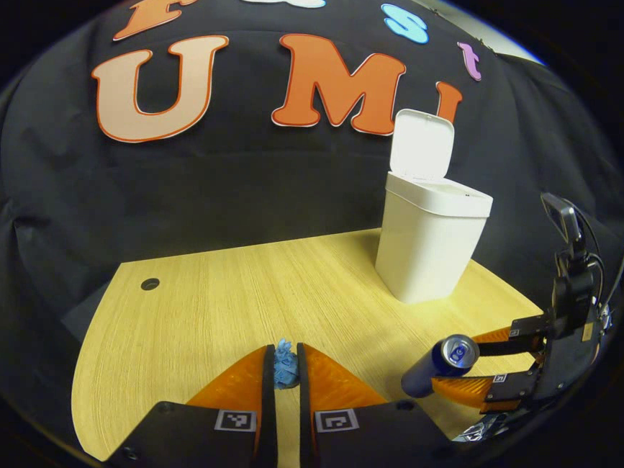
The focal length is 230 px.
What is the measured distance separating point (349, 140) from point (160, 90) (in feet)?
1.53

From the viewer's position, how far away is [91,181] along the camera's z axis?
334 millimetres

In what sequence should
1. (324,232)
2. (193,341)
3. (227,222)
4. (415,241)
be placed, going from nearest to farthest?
(193,341) < (415,241) < (227,222) < (324,232)

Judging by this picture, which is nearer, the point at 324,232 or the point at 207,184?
the point at 207,184

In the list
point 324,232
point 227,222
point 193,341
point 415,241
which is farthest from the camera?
point 324,232

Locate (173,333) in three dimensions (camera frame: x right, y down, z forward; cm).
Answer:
(-26.4, 21.8, 35.1)

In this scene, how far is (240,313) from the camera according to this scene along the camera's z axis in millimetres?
429

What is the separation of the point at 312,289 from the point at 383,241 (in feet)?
0.72

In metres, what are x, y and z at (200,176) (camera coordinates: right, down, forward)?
(-0.248, -0.153, 0.466)

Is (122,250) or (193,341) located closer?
(193,341)

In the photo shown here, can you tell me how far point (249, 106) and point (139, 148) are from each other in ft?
0.85

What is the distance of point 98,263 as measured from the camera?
1.432 feet

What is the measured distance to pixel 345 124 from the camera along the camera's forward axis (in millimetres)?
519

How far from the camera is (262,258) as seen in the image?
2.028ft

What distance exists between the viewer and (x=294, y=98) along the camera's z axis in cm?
43.2

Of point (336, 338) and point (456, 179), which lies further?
point (456, 179)

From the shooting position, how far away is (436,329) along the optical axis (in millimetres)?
403

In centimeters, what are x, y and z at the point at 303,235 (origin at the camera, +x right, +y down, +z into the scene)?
(-2.6, 0.6, 69.3)

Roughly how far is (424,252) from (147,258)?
700mm

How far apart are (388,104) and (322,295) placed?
59.3 cm

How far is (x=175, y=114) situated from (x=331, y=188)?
17.47 inches

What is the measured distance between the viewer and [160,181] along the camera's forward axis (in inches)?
16.95

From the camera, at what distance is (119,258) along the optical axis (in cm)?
48.2
